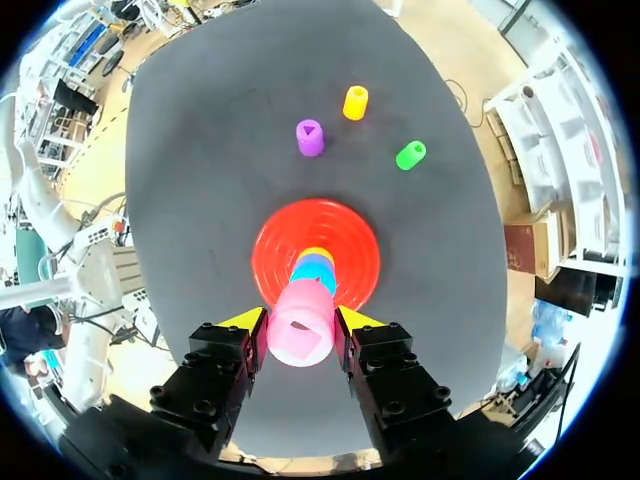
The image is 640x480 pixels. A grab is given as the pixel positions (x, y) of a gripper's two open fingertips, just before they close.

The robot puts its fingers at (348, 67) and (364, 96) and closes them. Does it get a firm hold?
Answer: No

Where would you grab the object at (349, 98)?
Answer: [[338, 101], [372, 109]]

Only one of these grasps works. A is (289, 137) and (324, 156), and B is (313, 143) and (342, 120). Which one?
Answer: A

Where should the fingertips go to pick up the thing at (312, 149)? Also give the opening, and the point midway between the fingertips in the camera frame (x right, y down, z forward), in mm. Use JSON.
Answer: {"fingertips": [[290, 144], [329, 137]], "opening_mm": 53, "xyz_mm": [3, -125, 264]}

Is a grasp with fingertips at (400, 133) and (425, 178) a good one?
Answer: Yes

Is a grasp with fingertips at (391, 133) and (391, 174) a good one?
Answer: No

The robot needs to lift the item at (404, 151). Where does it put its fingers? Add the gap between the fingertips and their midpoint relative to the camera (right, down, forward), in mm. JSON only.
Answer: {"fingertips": [[397, 143], [420, 170]], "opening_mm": 47, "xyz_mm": [138, -105, 252]}

